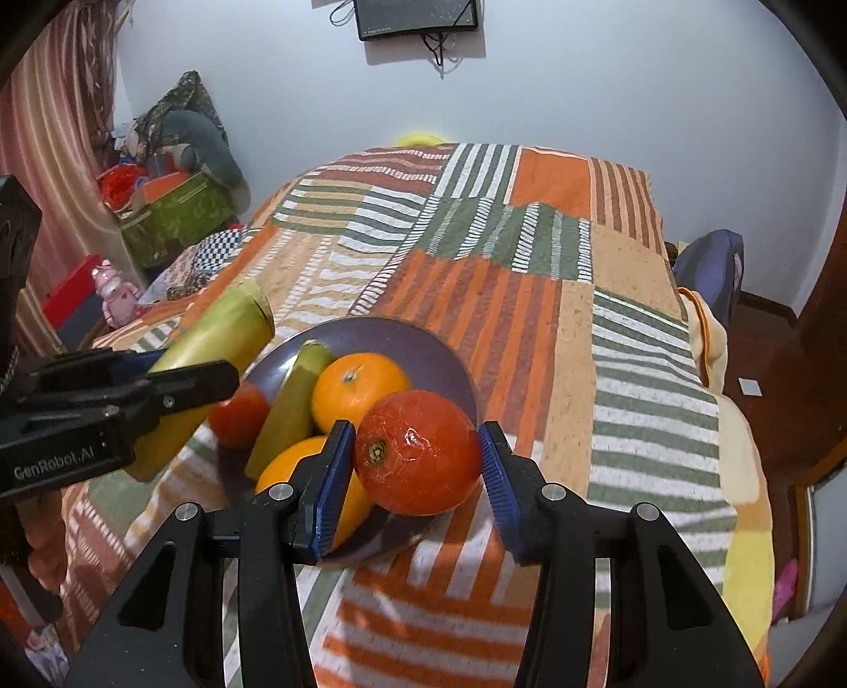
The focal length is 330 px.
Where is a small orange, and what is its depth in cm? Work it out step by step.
Location: (357, 380)
Opposite edges: (314, 418), (391, 360)
Apparent size = √((391 − 314)² + (418 − 360)²) = 96 px
Real size ≈ 6.1 cm
Depth = focal length × real size ÷ apparent size = 330 × 6.1 ÷ 96 = 21.0 cm
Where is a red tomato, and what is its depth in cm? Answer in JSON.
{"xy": [419, 457], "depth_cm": 9.8}
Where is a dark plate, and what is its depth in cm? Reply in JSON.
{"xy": [433, 369], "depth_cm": 23.0}
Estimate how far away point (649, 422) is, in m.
0.191
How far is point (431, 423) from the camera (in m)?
0.104
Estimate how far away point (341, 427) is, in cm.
11.0
